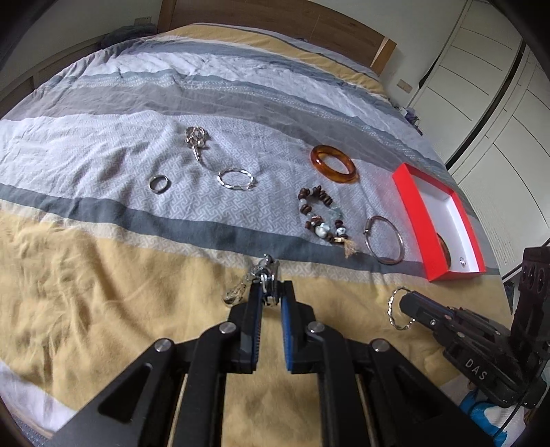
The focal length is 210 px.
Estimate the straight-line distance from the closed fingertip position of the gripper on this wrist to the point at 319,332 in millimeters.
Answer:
60

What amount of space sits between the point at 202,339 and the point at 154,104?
1.203 ft

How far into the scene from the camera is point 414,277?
22.4 cm

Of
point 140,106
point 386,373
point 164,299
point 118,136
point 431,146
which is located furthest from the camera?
point 431,146

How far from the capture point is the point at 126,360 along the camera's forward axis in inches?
3.83

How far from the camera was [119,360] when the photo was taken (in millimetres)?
95

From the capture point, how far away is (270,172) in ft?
0.79

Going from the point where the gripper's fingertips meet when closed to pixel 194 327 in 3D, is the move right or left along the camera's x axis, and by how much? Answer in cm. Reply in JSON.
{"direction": "left", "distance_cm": 5.3}

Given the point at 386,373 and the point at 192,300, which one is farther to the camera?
the point at 192,300

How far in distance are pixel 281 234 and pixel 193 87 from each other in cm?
36.9

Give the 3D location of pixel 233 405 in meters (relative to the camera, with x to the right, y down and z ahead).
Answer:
(-0.025, 0.115, 0.103)

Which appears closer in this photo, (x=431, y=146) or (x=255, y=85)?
(x=255, y=85)

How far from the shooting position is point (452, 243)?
11.99 inches

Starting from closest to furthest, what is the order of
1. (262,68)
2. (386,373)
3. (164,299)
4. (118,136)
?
1. (386,373)
2. (164,299)
3. (118,136)
4. (262,68)

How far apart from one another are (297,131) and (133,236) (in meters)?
0.28

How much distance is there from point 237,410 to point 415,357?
7.66 inches

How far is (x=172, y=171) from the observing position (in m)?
0.20

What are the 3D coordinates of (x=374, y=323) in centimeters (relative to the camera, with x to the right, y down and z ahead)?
(9.8, 8.8, 17.3)

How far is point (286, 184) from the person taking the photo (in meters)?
0.24

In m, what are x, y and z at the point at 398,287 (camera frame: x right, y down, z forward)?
(0.145, 0.065, 0.206)

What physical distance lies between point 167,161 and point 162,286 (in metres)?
0.14

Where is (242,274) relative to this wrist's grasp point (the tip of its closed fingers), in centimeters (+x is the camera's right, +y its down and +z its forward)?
(-2.3, -0.1, 3.2)

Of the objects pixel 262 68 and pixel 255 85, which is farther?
pixel 262 68

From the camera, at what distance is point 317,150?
0.29m

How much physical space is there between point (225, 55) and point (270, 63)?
179 mm

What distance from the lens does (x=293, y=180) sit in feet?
0.81

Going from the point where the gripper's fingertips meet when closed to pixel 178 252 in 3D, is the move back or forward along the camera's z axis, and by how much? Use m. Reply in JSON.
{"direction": "forward", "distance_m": 0.026}
